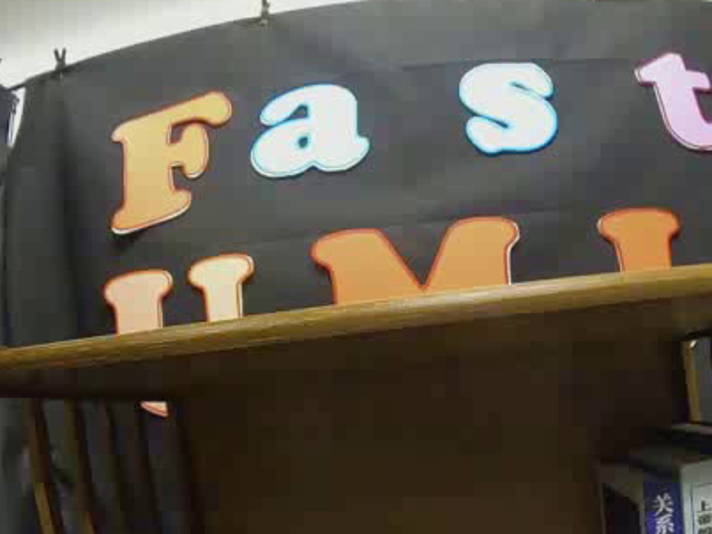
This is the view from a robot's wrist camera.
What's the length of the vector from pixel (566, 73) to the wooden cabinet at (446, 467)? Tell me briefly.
Estimated: 1.016 m.
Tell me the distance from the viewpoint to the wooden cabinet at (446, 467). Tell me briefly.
Somewhere near 0.550 m.
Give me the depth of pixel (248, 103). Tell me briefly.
Looks like 1.172 m.
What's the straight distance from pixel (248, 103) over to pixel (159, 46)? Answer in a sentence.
That's roughly 0.365 m.
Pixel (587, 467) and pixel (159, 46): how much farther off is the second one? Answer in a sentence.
Pixel (159, 46) is 0.751 m farther back.
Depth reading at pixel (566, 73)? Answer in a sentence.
The depth is 1.155 m.
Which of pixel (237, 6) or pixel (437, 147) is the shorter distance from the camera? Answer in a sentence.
The closer one is pixel (437, 147).
